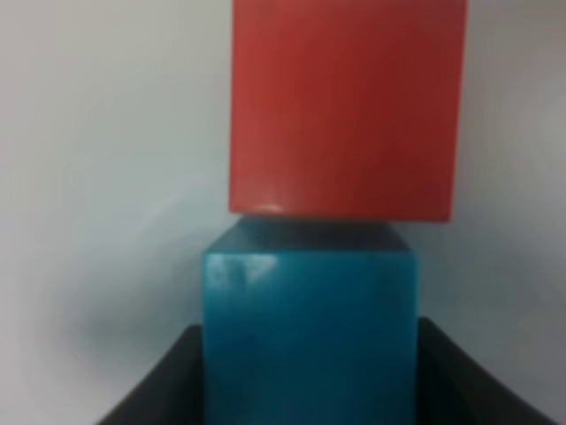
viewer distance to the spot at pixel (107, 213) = 14.0 cm
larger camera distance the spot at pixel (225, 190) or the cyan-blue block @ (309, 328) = The spot at pixel (225, 190)
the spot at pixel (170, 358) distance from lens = 10.9 cm
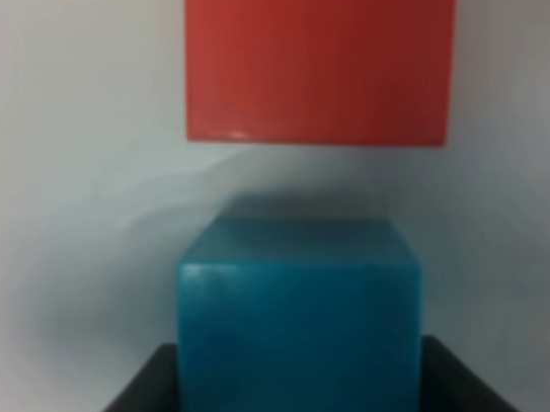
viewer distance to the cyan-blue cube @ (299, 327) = 10.0 cm
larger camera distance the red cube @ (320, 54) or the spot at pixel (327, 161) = The spot at pixel (327, 161)
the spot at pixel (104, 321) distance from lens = 14.2 cm
